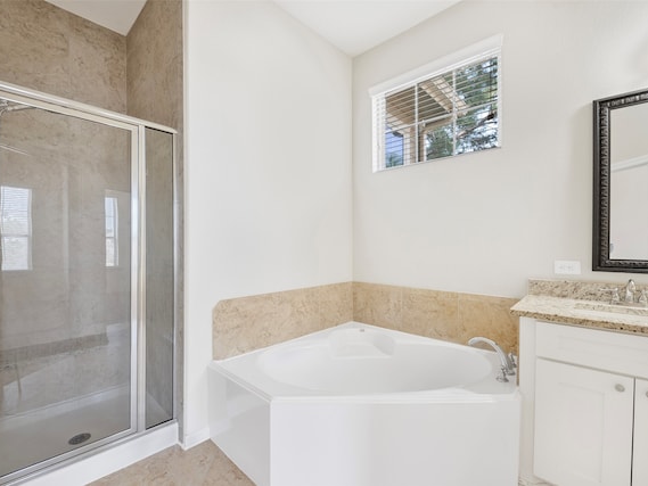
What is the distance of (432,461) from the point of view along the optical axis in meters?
1.43

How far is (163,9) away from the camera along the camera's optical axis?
2063 millimetres

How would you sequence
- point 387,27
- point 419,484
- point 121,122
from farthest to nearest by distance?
point 387,27, point 121,122, point 419,484

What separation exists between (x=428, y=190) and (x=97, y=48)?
2956mm

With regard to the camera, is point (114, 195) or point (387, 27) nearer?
point (114, 195)

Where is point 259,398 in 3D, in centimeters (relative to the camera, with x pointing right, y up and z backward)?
(-32, -76, -152)

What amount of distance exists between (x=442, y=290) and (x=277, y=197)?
1404 millimetres

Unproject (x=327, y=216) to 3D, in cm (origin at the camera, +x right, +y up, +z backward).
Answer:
(3, 22, -267)

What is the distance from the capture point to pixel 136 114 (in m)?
2.50

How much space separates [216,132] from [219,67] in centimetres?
41

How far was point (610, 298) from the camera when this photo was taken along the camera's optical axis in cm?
168

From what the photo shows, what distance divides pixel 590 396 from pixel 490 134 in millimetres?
1613

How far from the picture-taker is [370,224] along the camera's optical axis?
276 cm

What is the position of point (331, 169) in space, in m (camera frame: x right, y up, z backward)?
(0.07, 0.64, -2.70)

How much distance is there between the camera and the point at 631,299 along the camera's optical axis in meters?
1.60

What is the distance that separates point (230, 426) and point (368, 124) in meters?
2.51

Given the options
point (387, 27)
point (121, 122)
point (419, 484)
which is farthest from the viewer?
point (387, 27)

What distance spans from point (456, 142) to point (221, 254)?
184cm

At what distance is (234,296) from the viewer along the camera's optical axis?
6.65 ft

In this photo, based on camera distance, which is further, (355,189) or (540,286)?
(355,189)

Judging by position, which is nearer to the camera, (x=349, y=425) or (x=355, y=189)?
(x=349, y=425)

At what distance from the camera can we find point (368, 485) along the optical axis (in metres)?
1.44

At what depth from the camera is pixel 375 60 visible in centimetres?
272
